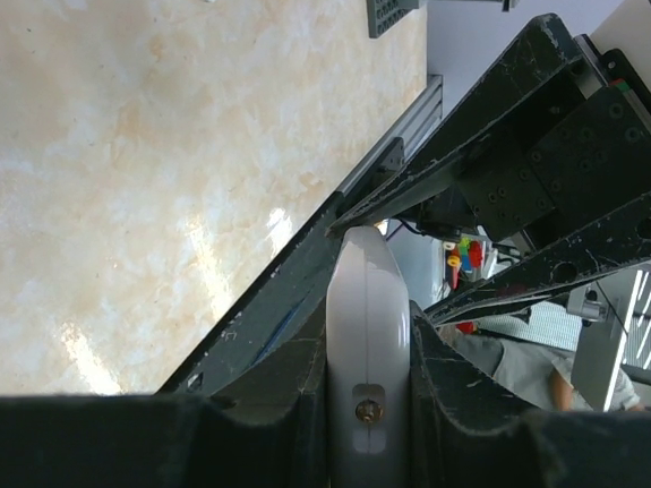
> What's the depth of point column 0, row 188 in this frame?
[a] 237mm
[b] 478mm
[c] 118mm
a
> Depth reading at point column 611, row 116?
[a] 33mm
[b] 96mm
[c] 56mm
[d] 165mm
d
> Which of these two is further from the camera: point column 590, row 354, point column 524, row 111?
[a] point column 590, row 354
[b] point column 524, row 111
a
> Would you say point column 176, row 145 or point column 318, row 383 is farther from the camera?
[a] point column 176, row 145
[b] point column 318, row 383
a
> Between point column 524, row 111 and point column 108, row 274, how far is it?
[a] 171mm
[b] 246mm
b
